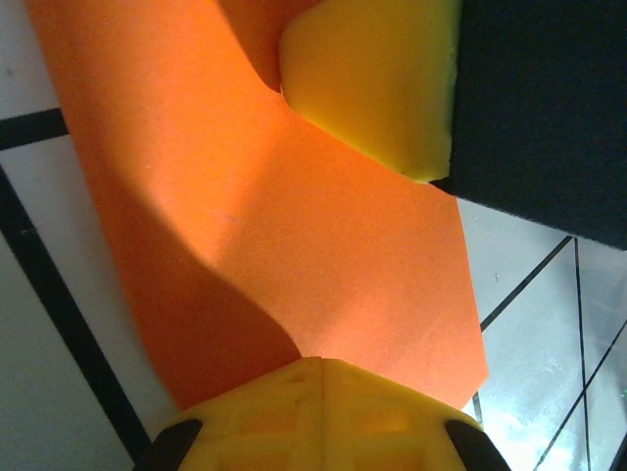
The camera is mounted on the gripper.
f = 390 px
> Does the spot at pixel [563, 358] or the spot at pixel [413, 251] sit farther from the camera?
The spot at pixel [563, 358] is the farther one.
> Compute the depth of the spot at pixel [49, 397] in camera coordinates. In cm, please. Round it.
6 centimeters, roughly.
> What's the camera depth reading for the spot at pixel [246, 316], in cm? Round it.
Depth: 8 centimeters.
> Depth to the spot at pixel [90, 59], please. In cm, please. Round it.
I'd estimate 6 centimeters.
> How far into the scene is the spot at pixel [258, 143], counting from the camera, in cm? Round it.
8 centimeters or so.
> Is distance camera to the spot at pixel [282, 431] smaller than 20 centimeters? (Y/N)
Y
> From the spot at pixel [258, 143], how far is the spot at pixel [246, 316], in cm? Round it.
It comes to 4 centimeters.
